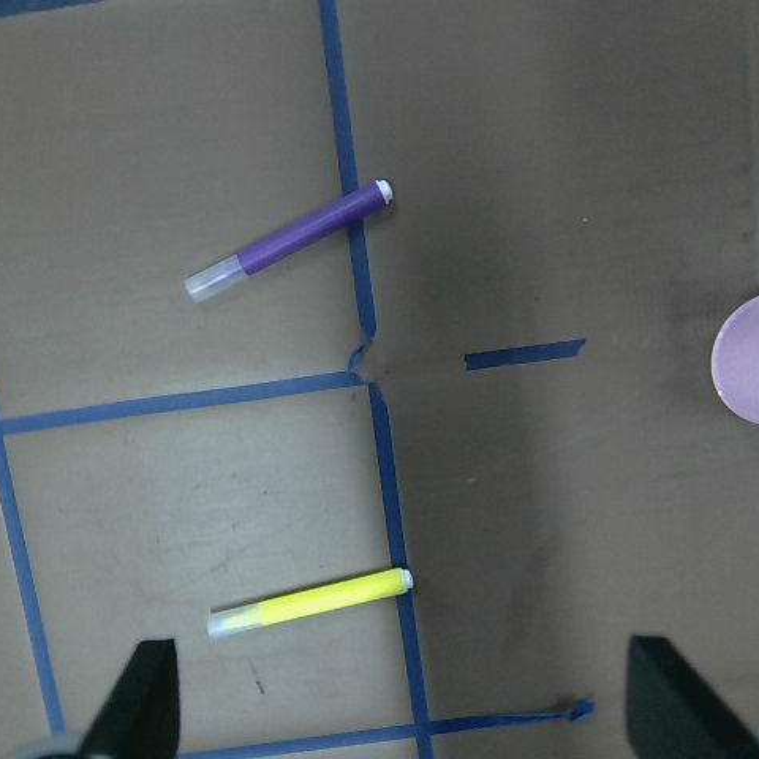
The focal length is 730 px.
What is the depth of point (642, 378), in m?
0.45
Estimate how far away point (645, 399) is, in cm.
45.0
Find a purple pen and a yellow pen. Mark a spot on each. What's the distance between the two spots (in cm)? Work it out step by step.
Purple pen: pixel (291, 239), depth ≈ 42.8 cm
Yellow pen: pixel (310, 601), depth ≈ 46.3 cm
Offset in the image plane ≈ 22.3 cm
Depth offset = 46.3 - 42.8 = 3.5 cm
Distance = √(offset in the image plane² + depth offset²) = √(22.3² + 3.5²) = 22.6 cm
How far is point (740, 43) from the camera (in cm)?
42.0
